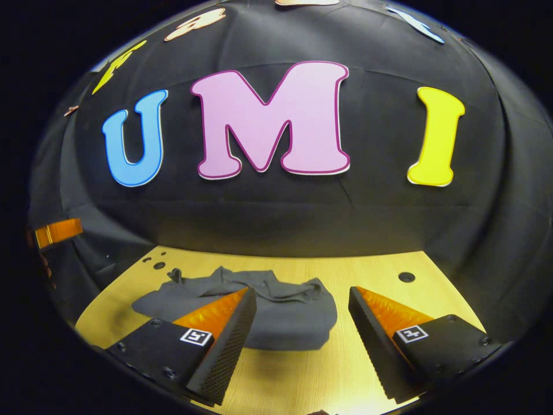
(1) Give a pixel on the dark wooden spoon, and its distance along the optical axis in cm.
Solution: No dark wooden spoon in view.
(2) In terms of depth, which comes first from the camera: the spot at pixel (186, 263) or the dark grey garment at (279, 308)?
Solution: dark grey garment at (279, 308)
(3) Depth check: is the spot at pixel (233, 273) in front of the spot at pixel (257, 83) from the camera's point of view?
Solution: No.
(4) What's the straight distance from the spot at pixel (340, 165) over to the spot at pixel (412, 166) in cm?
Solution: 18.7
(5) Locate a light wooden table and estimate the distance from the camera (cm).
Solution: (388, 268), 47.3 cm
